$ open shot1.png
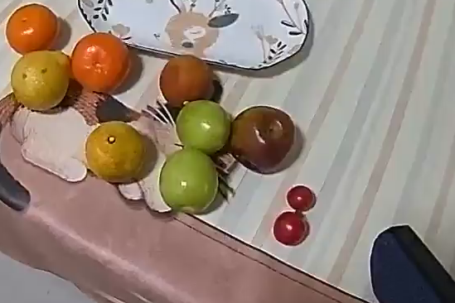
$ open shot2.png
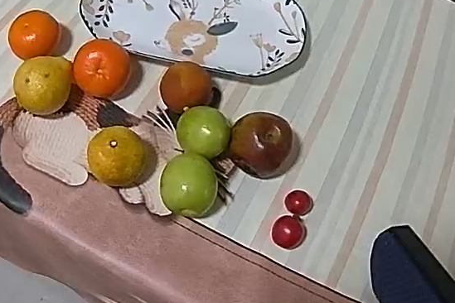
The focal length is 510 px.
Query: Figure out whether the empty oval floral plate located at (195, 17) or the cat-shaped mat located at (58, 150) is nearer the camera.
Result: the cat-shaped mat
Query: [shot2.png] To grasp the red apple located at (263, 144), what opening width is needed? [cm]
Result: about 6.9 centimetres
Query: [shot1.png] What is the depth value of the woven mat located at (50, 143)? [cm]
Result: about 53.5 centimetres
